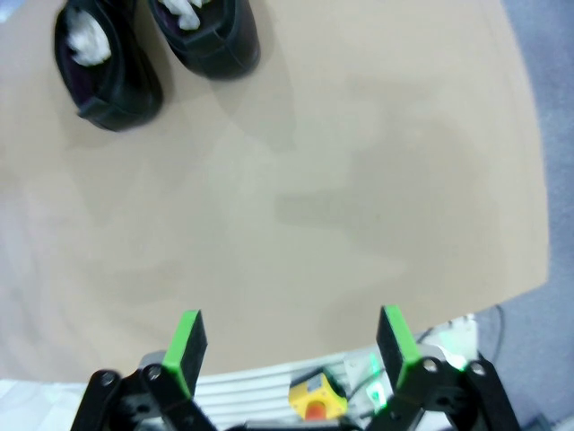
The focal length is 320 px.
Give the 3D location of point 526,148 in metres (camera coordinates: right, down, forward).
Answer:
(0.267, -0.083, 0.285)

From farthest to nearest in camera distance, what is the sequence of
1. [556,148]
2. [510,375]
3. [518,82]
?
[510,375]
[556,148]
[518,82]

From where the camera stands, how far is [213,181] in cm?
32.1

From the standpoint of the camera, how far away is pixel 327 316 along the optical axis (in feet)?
1.160

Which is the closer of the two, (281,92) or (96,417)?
(96,417)

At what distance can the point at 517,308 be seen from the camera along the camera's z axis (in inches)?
50.11

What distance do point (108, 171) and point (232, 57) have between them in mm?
201

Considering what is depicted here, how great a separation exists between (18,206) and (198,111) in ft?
1.014

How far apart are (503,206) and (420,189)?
107mm

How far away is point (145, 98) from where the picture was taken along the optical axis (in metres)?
0.262

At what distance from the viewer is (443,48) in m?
0.268

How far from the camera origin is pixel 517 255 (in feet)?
1.047

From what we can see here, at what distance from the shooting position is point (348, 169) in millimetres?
309

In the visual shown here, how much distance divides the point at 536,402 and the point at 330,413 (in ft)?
6.770

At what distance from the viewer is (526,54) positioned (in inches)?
38.85

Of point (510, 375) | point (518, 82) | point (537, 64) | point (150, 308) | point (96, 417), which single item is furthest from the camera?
point (510, 375)

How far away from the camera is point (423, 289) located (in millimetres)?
338

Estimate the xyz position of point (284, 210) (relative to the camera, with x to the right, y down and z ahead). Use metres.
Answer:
(-0.002, -0.012, 0.324)

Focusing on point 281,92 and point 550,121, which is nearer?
point 281,92

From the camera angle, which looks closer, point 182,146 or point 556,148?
point 182,146

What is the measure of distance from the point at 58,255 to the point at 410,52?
485mm

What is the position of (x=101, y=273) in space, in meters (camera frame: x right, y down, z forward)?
(-0.234, 0.063, 0.361)

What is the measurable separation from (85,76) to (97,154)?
9.7 cm
